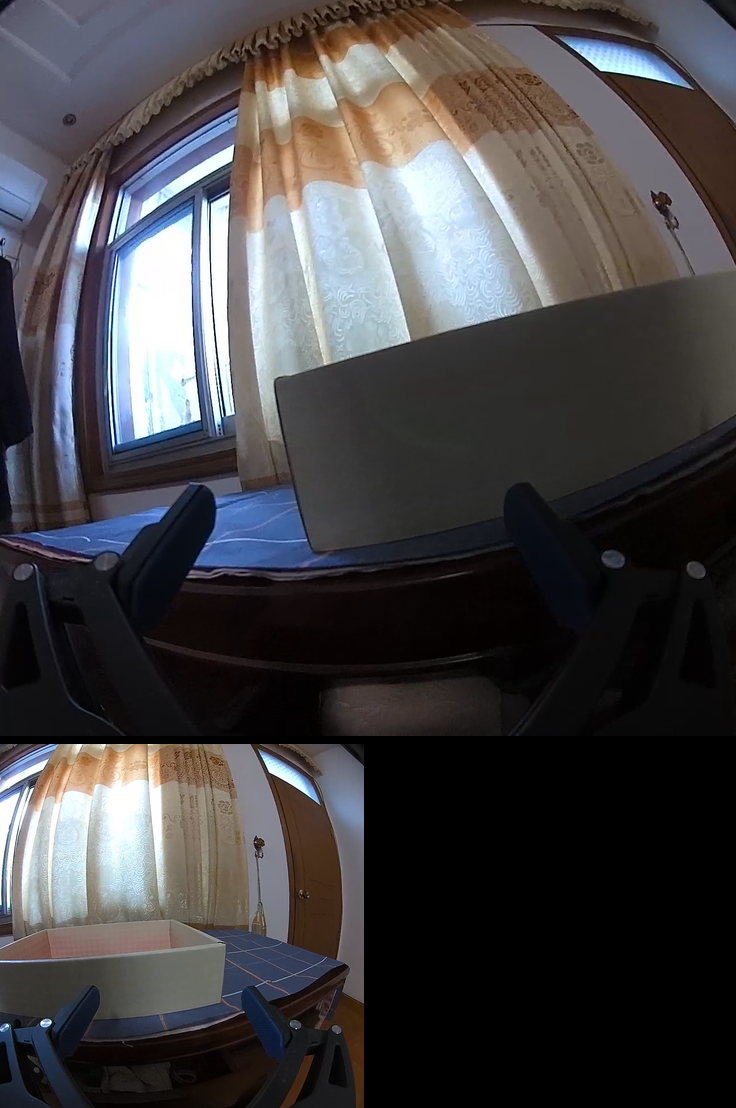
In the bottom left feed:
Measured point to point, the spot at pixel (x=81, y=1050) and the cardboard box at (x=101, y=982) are 8.7 centimeters apart.
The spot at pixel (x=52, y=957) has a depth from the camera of 37.0 centimeters.
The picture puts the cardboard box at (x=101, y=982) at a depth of 15.9 centimeters.
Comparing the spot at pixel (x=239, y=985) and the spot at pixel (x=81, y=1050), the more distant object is the spot at pixel (x=239, y=985).
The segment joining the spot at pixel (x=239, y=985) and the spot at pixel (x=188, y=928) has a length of 13.8 centimeters.
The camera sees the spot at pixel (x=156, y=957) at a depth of 17.3 centimeters.
